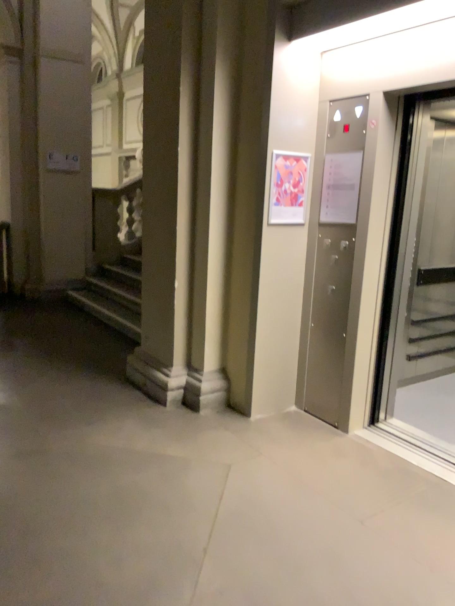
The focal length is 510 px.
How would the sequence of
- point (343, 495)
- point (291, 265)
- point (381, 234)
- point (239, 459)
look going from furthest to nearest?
point (291, 265) → point (381, 234) → point (239, 459) → point (343, 495)

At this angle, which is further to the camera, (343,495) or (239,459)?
(239,459)

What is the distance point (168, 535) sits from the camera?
223cm

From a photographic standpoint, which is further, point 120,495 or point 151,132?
point 151,132

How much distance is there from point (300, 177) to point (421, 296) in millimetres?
1495

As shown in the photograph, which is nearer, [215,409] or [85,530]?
[85,530]

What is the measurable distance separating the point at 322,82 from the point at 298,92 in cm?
16

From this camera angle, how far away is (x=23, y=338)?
4914mm

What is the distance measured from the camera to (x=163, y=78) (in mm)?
3453

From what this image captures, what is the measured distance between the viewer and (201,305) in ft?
11.6

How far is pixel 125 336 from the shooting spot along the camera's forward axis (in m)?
4.98

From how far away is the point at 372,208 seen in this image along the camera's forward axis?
3.08 m

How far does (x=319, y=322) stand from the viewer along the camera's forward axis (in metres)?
3.43

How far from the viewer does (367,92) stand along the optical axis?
9.71ft

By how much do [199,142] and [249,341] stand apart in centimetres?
137

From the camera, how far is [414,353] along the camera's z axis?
4.18 m

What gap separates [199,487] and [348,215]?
1.83 meters

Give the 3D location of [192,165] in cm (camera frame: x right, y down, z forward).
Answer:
(-23, -89, 343)

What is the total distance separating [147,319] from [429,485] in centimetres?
220

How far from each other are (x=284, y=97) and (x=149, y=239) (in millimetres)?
1342

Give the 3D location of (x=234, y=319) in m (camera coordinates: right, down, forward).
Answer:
(0.06, 0.16, 3.55)

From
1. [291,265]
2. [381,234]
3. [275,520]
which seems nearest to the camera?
[275,520]

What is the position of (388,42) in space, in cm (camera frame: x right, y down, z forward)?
(89, -140, 280)
